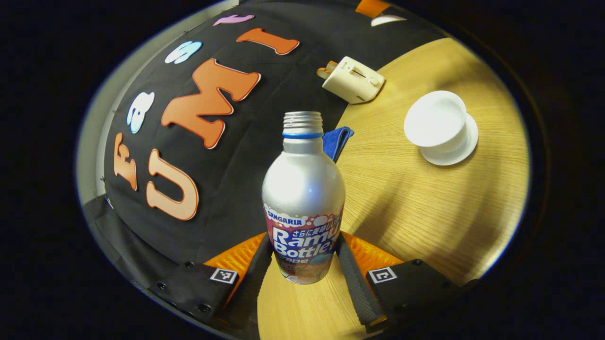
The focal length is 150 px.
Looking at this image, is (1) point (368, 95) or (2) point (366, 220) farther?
(1) point (368, 95)

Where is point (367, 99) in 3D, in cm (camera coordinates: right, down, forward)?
(23.8, -30.3, 46.1)

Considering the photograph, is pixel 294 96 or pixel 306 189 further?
pixel 294 96

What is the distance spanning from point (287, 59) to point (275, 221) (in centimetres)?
74.9

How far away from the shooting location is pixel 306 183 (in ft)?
0.293

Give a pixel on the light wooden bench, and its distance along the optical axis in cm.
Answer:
[416, 208], 15.0 cm

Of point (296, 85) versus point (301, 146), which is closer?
point (301, 146)

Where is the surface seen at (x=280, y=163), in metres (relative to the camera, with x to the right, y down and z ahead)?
(-0.014, -0.007, 0.099)

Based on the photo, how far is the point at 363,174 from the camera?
1.004 ft

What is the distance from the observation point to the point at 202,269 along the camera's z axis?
61 mm

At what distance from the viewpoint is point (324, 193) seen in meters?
0.091

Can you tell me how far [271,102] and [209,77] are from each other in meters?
0.320

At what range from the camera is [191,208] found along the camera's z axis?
53.3 cm

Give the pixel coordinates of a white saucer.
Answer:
(455, 148)

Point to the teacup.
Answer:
[352, 79]

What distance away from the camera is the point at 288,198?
0.090 metres

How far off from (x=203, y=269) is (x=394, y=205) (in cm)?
23.6

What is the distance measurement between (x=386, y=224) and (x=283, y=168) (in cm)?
18.0

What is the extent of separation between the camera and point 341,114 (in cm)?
64.2

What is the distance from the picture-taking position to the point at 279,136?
0.588 meters

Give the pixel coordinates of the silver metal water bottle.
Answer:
(302, 189)
